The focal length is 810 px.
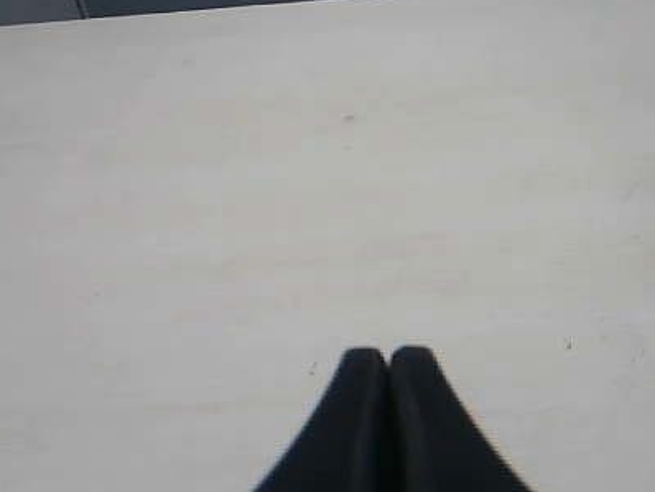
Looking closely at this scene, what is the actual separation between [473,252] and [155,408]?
0.566ft

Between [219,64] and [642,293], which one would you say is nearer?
[642,293]

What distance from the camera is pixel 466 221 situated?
438 mm

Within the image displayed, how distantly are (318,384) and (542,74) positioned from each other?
1.021ft

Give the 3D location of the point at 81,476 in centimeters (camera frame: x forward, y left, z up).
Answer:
(33.9, 9.7, -9.1)

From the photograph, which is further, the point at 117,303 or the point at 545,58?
the point at 545,58

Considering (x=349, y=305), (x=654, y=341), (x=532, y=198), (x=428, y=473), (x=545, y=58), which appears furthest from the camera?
(x=545, y=58)

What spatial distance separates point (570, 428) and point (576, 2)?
437 millimetres

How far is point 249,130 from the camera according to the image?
541 millimetres

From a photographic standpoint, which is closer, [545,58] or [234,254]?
[234,254]

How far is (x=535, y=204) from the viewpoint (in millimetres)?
442

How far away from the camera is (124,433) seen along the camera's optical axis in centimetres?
35.3

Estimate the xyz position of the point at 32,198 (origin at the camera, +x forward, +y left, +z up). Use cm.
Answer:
(50.4, 17.8, 3.0)

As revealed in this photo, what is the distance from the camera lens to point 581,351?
354 mm

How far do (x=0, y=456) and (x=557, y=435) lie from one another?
0.745 feet

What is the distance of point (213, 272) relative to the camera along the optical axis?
0.430m

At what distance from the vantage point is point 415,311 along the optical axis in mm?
387

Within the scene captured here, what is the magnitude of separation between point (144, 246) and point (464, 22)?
332mm

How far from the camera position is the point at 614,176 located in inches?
17.87

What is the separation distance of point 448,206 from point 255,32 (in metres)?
0.293

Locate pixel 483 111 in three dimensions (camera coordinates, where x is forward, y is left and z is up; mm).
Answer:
(529, -103, 90)

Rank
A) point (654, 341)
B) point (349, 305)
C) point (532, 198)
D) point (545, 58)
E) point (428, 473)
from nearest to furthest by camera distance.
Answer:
point (428, 473) → point (654, 341) → point (349, 305) → point (532, 198) → point (545, 58)

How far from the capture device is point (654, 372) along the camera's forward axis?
34.0cm
